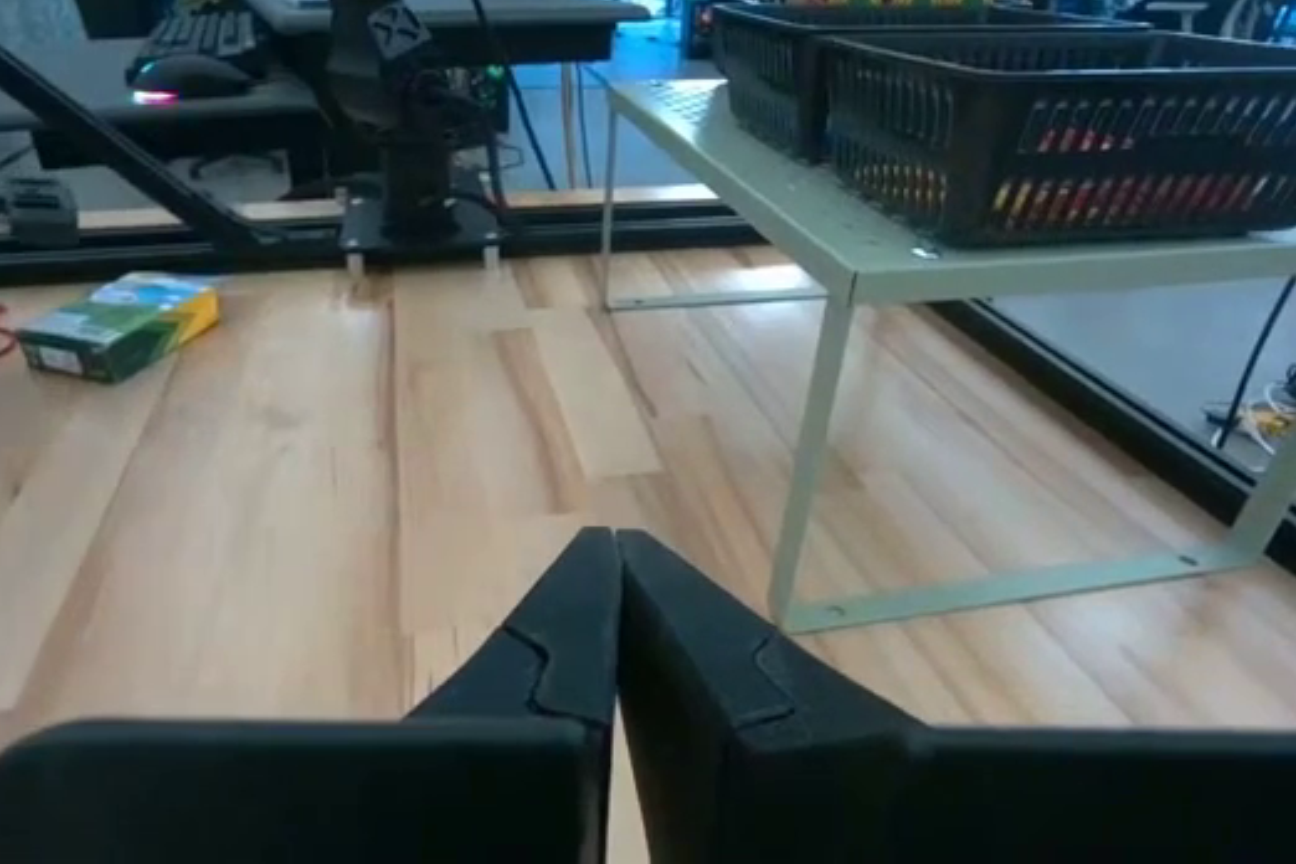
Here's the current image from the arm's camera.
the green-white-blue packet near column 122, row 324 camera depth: 49cm
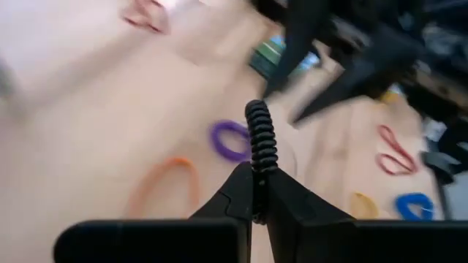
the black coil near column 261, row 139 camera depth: 10cm
